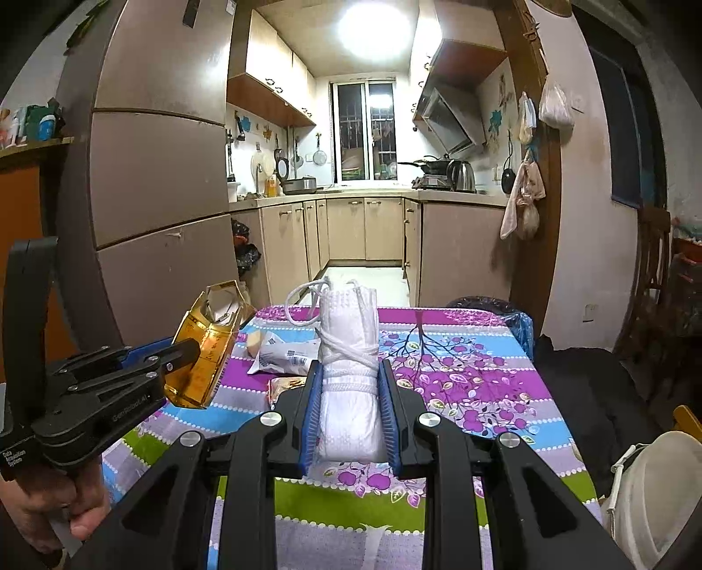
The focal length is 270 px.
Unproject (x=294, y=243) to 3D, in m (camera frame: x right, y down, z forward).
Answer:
(-0.382, -0.394, 1.822)

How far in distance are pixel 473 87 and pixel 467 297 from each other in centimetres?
157.7

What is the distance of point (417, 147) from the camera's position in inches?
107.14

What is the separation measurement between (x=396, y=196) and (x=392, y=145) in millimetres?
869

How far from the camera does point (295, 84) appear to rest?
1.955 metres

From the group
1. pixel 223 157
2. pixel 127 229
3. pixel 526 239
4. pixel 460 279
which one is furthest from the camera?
pixel 460 279

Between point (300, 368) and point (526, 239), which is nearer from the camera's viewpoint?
point (300, 368)

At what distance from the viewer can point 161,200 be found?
57.6 cm

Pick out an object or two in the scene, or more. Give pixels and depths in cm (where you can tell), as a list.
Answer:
- crinkled snack wrapper [285,386]
- white bag [650,496]
- black-bagged bin [483,305]
- rolled white face mask [349,377]: 10.8 cm

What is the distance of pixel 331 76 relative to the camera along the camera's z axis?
2443 mm

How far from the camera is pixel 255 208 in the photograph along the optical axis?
4.197 feet

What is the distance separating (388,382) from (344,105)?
138.54 inches

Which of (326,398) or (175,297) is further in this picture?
(175,297)

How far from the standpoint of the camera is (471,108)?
141.3 centimetres

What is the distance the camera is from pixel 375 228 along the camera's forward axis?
107.44 inches

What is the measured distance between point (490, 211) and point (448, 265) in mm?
346

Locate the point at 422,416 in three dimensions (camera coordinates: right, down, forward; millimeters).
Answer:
(23, 36, 76)

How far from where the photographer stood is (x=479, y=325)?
531 millimetres
